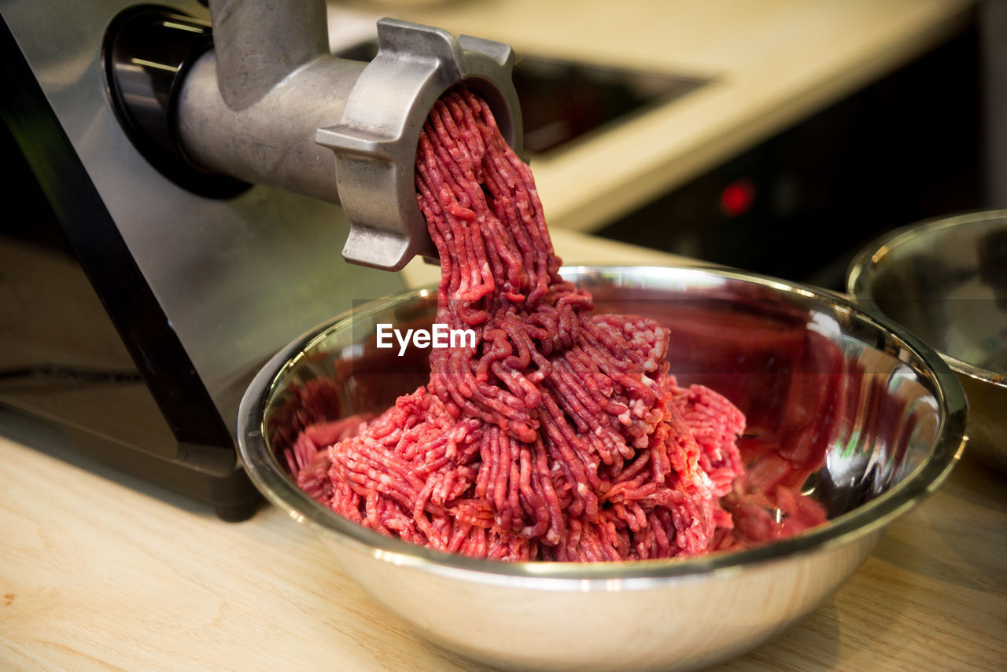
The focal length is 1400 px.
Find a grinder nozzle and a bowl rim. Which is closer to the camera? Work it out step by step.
Grinder nozzle: pixel (400, 129), depth ≈ 46.9 cm
Bowl rim: pixel (604, 571), depth ≈ 41.5 cm
Comparison: 41.5 < 46.9
Closer to the camera: bowl rim
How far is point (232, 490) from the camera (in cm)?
56.5
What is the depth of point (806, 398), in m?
0.58
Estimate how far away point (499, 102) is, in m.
0.52
